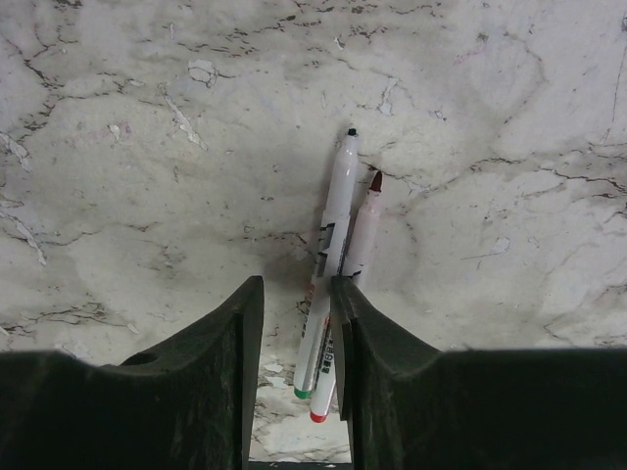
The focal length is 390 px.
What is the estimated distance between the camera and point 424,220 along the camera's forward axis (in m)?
0.15

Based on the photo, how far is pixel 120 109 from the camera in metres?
0.12

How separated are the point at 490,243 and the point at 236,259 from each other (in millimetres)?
103

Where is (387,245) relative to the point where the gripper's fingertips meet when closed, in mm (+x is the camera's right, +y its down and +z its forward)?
(36, -15, 5)

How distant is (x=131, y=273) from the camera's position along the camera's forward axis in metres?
0.15

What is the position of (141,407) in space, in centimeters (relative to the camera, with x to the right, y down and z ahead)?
(-2.2, 2.1, 4.8)

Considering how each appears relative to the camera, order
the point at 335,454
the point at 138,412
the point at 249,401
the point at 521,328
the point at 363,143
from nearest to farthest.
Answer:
the point at 138,412, the point at 249,401, the point at 363,143, the point at 521,328, the point at 335,454

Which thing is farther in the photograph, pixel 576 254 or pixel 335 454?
pixel 335 454

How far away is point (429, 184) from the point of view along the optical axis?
0.14 m

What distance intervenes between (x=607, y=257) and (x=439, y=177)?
0.09 meters

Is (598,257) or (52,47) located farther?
(598,257)

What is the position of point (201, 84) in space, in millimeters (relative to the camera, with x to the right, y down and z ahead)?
(-35, -47, 119)

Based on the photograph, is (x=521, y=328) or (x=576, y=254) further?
(x=521, y=328)

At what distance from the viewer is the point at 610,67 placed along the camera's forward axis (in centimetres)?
12.4

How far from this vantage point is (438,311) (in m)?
0.17

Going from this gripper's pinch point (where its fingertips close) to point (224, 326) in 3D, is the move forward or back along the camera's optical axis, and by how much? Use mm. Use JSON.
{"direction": "back", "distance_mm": 56}

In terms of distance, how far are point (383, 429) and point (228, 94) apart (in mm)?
104

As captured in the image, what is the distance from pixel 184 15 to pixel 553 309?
0.628ft

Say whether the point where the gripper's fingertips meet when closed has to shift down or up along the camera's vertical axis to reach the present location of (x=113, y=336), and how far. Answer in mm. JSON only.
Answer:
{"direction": "down", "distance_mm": 26}

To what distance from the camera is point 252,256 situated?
15.3 centimetres

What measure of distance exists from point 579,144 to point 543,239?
4.0 centimetres

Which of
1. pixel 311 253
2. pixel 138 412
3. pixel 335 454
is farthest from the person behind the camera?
pixel 335 454

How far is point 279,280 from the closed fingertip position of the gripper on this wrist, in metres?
0.01

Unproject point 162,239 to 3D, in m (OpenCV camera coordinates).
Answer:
(-0.058, 0.001, 0.146)

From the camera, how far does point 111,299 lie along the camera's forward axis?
0.16m

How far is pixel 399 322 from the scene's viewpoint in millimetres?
177

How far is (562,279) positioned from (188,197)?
16.2 centimetres
